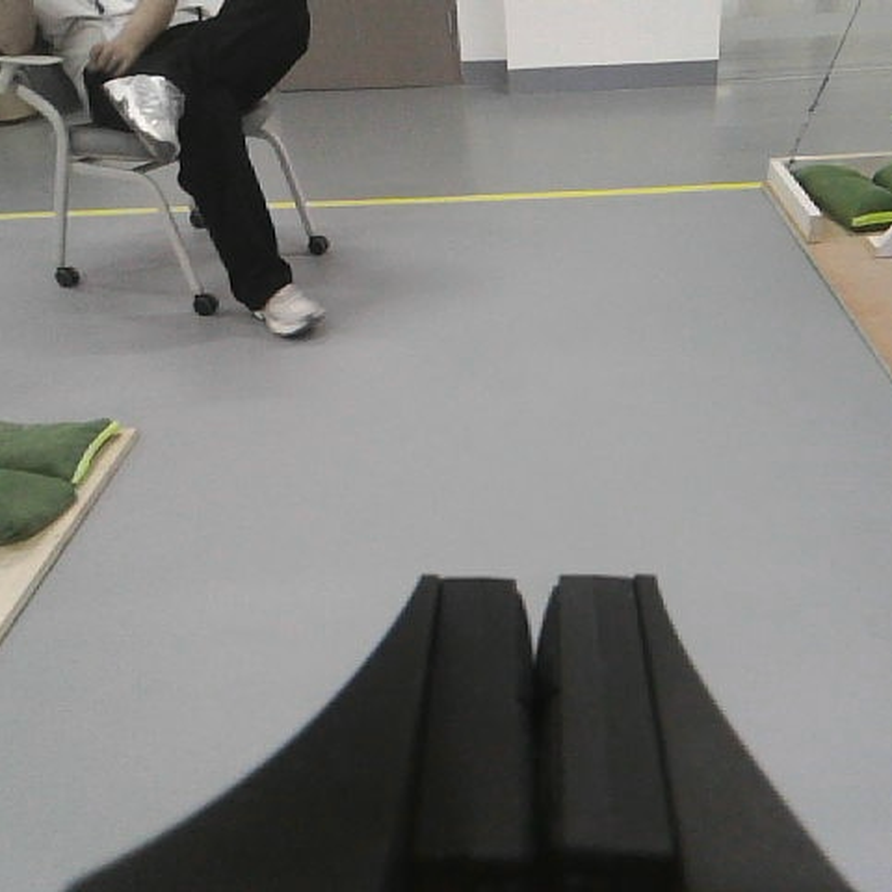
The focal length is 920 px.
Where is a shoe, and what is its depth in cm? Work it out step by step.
Location: (147, 101)
Edges: (132, 127), (179, 90)
Size in pixels = sqrt((179 - 132)^2 + (127 - 90)^2) = 60 px
True size: about 13.0 cm
Depth = focal length * true size / size in pixels = 920 * 13.0 / 60 = 199.3 cm
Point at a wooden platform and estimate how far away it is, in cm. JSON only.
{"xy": [8, 575], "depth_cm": 150.4}
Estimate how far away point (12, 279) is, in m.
2.67
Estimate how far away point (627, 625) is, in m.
0.13
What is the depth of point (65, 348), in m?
2.27
